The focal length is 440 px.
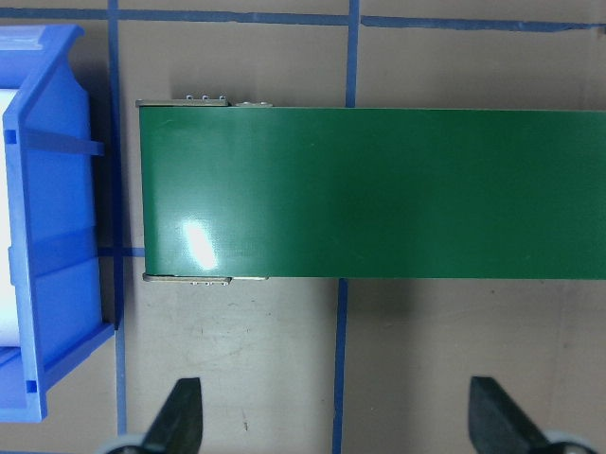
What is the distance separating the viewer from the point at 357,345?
1.568 feet

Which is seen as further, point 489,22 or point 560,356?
point 560,356

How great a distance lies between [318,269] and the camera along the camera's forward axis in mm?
396

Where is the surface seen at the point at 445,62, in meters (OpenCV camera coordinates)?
(0.141, -0.168, 0.443)

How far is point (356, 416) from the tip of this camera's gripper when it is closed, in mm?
363

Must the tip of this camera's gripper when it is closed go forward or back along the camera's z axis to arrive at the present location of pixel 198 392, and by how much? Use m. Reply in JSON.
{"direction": "back", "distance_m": 0.018}

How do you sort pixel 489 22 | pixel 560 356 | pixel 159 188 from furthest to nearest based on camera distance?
pixel 560 356, pixel 489 22, pixel 159 188

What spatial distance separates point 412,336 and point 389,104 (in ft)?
0.811

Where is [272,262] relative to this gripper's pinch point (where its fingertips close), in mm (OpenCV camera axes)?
(-42, -27, 235)

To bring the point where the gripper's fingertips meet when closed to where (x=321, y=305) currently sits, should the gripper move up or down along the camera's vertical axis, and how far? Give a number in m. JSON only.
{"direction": "down", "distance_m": 0.026}

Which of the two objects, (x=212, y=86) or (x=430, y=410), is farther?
(x=430, y=410)

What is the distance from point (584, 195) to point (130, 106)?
442 millimetres

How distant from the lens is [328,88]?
44.6cm

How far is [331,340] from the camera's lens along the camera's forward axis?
0.477 m

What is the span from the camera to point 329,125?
0.382 metres

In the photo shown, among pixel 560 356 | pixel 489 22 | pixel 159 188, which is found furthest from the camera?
pixel 560 356

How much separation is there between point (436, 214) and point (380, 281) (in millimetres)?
110

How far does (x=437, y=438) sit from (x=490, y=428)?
413mm

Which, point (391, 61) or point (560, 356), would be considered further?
point (560, 356)

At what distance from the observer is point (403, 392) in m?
0.484

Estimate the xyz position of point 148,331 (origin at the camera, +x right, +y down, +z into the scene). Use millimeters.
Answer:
(-171, 112, 476)

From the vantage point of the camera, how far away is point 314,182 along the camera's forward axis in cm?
38.9

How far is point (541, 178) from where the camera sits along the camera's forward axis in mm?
389

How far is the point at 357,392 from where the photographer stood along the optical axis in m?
0.484

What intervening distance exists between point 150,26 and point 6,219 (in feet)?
0.779

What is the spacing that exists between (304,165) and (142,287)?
226 millimetres

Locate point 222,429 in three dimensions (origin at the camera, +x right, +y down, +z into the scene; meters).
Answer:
(-0.093, 0.225, 0.490)
